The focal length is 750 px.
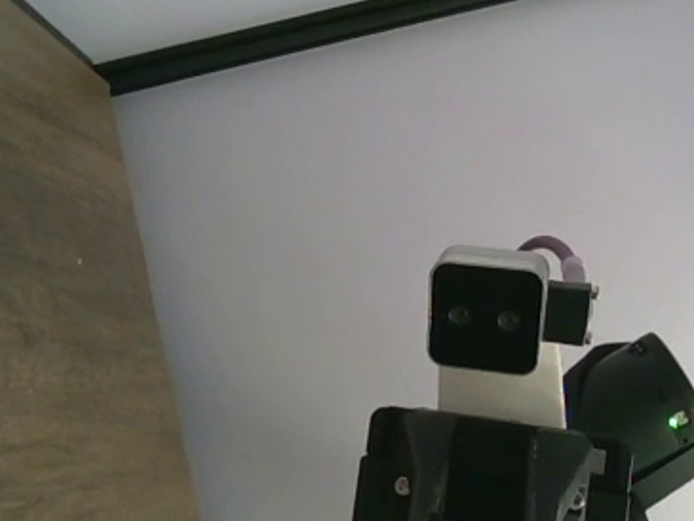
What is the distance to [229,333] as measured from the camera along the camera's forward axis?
85.1cm

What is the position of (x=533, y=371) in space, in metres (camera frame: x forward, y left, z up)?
(0.264, -0.068, -0.040)

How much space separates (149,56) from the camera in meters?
0.904

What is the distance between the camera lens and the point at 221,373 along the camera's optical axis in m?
0.844

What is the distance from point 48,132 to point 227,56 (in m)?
0.268

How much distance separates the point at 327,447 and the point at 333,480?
0.036 metres

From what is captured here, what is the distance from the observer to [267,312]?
0.851m

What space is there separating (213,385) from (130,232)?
18.5 cm

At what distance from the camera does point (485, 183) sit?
847 millimetres

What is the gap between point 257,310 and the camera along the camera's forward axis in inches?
33.55

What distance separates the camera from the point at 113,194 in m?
0.795

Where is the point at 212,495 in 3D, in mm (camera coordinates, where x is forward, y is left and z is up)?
(821, 146, -256)

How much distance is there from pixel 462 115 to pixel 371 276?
0.215 metres

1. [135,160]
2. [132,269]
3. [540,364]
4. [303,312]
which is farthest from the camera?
[135,160]

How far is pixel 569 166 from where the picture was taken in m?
0.838

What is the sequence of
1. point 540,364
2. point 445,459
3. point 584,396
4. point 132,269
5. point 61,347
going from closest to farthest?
point 445,459 < point 540,364 < point 584,396 < point 61,347 < point 132,269

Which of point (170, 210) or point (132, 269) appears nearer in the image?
point (132, 269)

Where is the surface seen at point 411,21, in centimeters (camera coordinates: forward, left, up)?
(88.7, -7.7, 27.7)

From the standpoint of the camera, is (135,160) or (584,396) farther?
(135,160)

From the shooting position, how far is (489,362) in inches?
10.22

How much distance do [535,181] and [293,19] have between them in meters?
0.332

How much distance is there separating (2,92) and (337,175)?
0.353m

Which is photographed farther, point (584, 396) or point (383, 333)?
point (383, 333)
